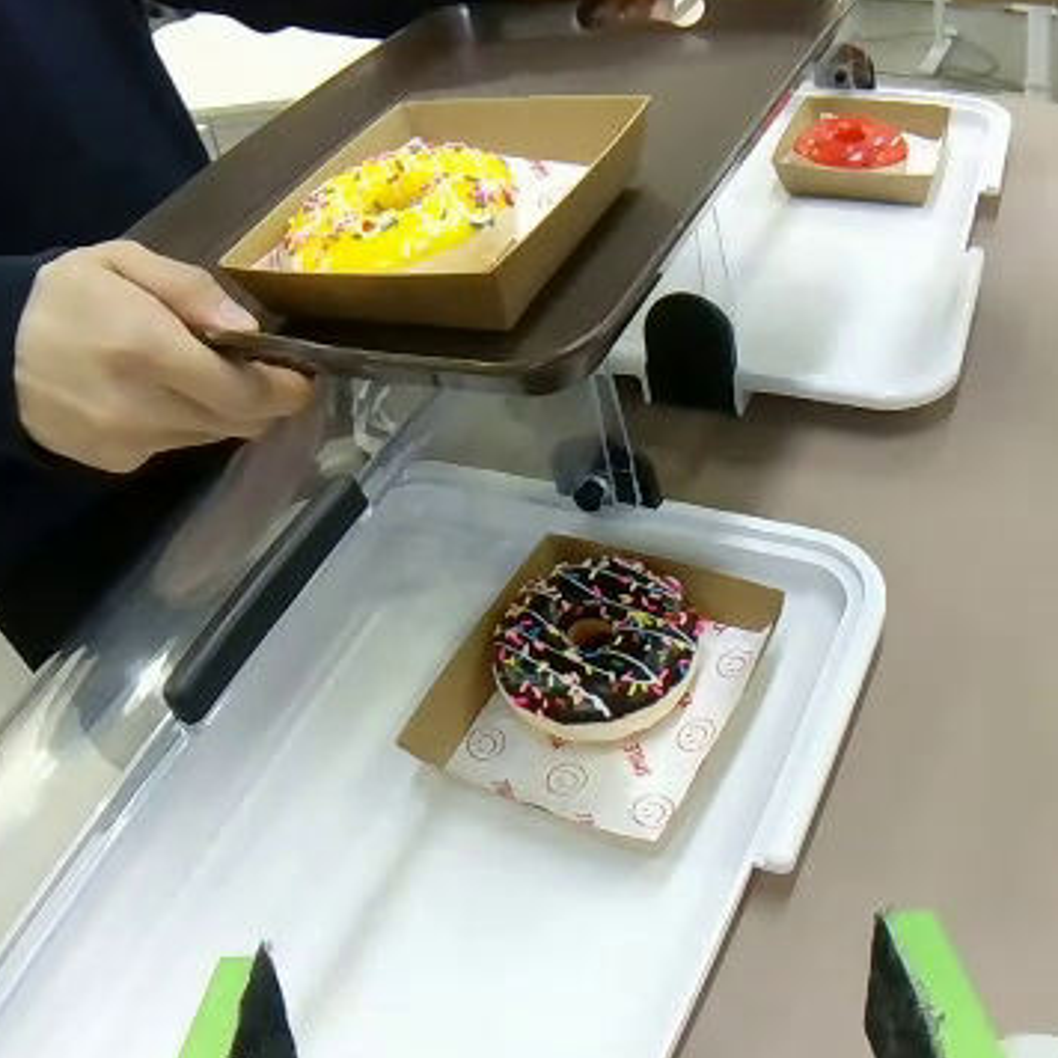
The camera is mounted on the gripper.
The camera sees the sprinkled donut near column 595, row 643 at a depth of 47.7cm.
The depth of the yellow donut near column 411, row 203 is 39.2cm.
The sprinkled donut near column 595, row 643 is approximately 9.1cm in width.
